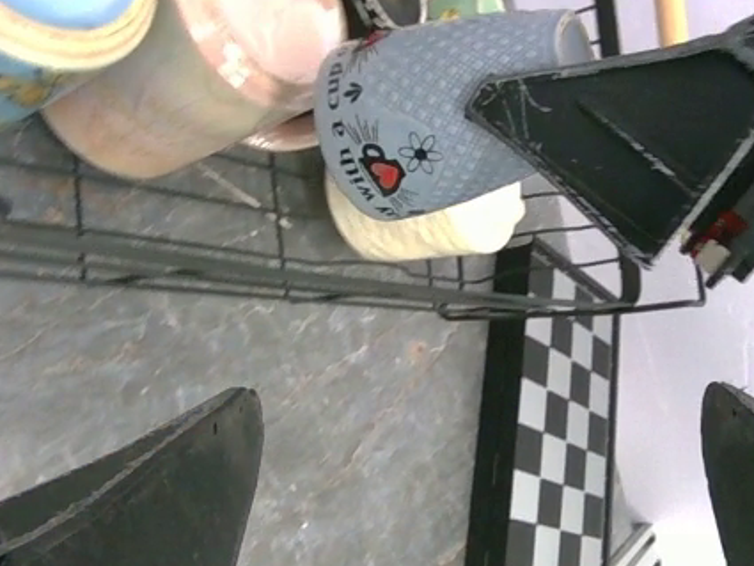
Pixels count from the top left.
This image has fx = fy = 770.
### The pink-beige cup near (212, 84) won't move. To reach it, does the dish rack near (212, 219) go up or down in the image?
Up

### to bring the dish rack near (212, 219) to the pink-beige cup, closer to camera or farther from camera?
Closer

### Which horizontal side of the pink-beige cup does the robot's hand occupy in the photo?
Right

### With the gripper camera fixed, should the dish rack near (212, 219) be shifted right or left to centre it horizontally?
Right

